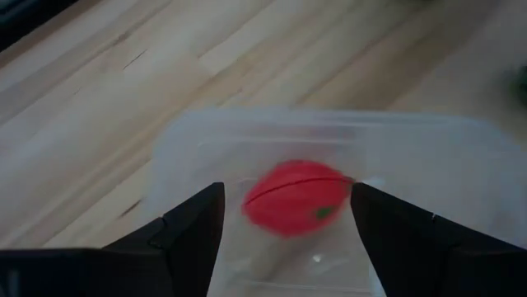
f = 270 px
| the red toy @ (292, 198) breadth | 2.1 inches |
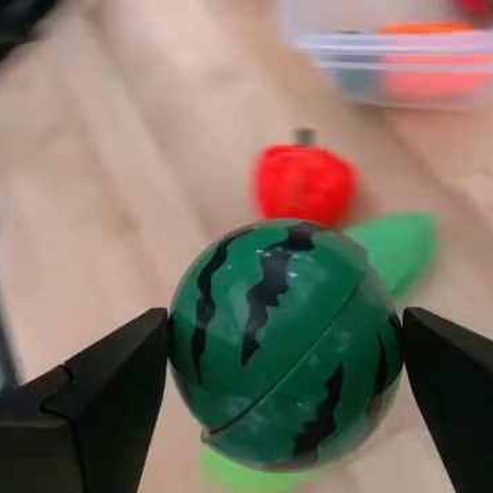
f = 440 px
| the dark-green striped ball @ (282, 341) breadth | 2.1 inches |
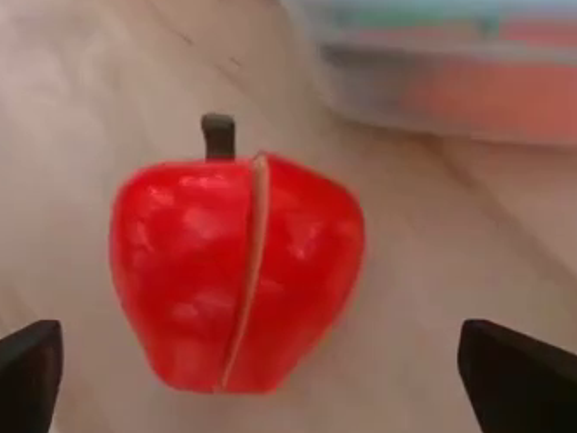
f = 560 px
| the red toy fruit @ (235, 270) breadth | 2.2 inches |
